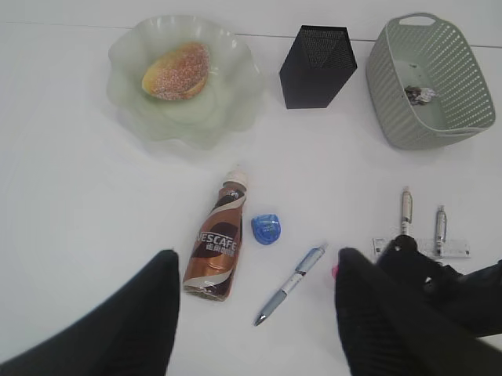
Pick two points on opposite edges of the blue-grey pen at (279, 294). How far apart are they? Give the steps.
Actual size ≈ 14.5 cm
Opposite edges: (254, 324), (323, 244)
Size in the image = sqrt((323 - 254)^2 + (324 - 244)^2) = 106 px
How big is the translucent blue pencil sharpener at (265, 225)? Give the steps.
Actual size ≈ 4.0 cm
Opposite edges: (263, 215), (270, 244)
Size in the image = sqrt((270 - 263)^2 + (244 - 215)^2) = 30 px
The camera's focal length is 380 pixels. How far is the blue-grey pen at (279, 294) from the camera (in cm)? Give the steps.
Depth = focal length * actual size / size in the image = 380 * 14.5 / 106 = 52.0 cm
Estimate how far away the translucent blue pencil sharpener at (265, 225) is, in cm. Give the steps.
Depth = focal length * actual size / size in the image = 380 * 4.0 / 30 = 50.7 cm
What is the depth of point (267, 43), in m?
0.659
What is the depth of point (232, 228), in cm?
47.4
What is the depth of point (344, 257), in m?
0.112
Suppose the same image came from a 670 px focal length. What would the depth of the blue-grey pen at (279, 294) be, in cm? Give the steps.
Depth = focal length * actual size / size in the image = 670 * 14.5 / 106 = 91.7 cm
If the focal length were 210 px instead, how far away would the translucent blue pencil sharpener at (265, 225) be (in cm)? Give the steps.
Depth = focal length * actual size / size in the image = 210 * 4.0 / 30 = 28.0 cm
